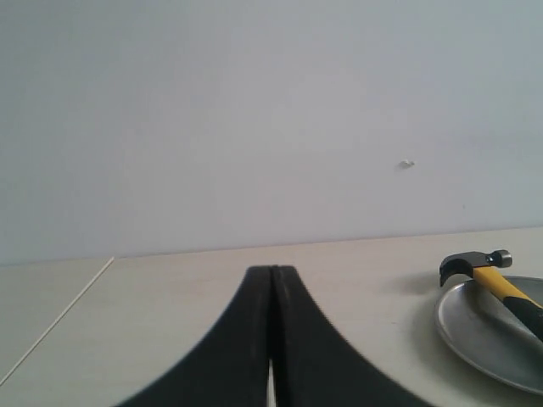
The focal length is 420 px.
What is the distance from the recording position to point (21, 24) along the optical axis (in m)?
0.613

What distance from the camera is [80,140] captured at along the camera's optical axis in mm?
673

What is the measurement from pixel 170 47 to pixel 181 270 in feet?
1.136

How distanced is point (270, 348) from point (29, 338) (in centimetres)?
56.0

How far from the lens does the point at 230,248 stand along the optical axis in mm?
739

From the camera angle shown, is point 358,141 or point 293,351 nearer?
point 293,351

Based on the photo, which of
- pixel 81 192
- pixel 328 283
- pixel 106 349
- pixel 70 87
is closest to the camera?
pixel 106 349

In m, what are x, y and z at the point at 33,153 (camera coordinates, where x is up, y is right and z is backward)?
(0.051, -0.382, -0.682)

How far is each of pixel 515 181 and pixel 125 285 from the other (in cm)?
64.2

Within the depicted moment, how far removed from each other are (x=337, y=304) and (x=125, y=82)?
17.60 inches

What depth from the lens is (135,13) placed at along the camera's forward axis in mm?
603

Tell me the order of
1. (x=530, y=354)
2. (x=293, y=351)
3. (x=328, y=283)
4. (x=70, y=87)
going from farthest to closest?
(x=70, y=87)
(x=328, y=283)
(x=530, y=354)
(x=293, y=351)

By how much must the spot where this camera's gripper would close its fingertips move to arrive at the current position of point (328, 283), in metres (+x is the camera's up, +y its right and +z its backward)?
(-0.108, 0.081, -0.471)

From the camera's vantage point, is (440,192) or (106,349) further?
(440,192)

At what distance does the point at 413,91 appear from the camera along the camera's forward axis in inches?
24.90

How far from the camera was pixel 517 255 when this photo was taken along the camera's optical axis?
61.0 cm

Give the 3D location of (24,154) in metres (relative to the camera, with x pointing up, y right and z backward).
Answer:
(0.049, -0.398, -0.684)

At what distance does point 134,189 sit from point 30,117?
19.1 centimetres

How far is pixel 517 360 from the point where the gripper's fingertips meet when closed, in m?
0.397

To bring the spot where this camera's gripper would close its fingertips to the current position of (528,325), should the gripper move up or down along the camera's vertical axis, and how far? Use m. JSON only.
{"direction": "down", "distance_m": 0.109}

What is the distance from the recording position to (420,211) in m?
0.701

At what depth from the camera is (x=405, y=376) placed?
0.408m

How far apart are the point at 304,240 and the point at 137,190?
296 mm

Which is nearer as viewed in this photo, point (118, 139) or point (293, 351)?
point (293, 351)

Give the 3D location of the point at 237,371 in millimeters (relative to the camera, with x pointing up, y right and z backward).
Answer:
(-30, -5, -67)

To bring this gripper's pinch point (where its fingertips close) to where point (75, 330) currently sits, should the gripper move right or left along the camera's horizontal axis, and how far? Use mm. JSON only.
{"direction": "left", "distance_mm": 255}

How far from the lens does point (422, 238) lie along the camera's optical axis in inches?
27.56
